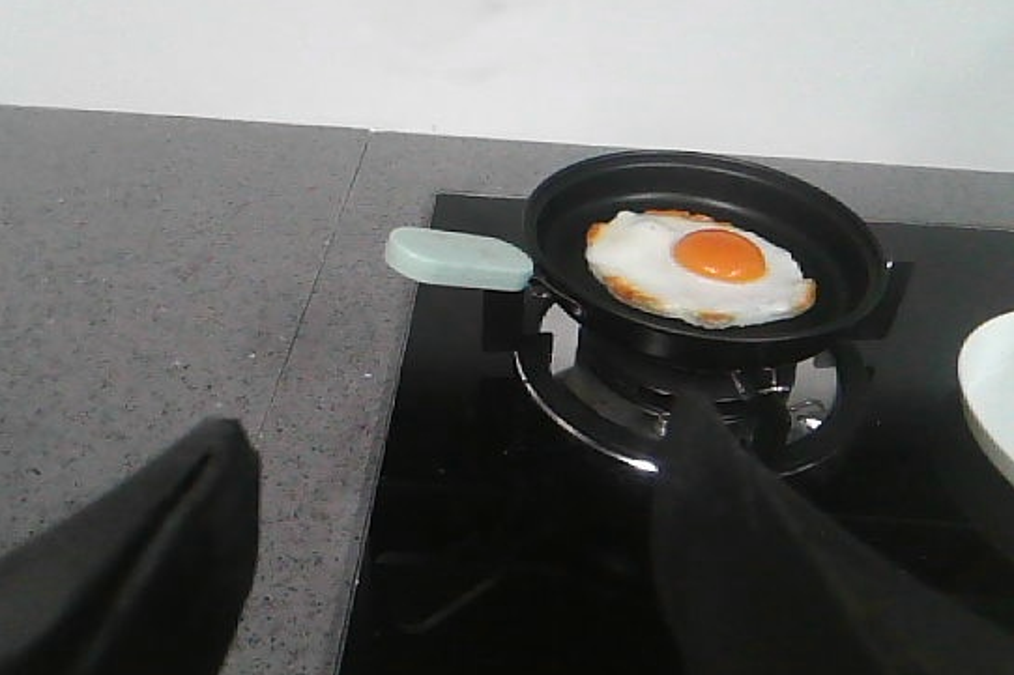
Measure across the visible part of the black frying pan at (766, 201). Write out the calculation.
True size ~ 15.8 cm
Edges: (525, 243), (888, 279)
Apparent size = sqrt((888 - 525)**2 + (279 - 243)**2) = 365 px
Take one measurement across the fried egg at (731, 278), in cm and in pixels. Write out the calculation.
True size ~ 10.7 cm
Edges: (588, 238), (813, 302)
Apparent size = sqrt((813 - 588)**2 + (302 - 238)**2) = 234 px
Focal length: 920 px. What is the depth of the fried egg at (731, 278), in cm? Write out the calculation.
Distance from the camera = focal length * true size / apparent size = 920 * 10.7 / 234 = 42.1 cm
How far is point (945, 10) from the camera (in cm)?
63.9
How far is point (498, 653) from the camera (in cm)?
34.0
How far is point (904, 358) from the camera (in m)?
0.495
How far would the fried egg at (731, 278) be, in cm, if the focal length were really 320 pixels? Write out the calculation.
Distance from the camera = focal length * true size / apparent size = 320 * 10.7 / 234 = 14.6 cm
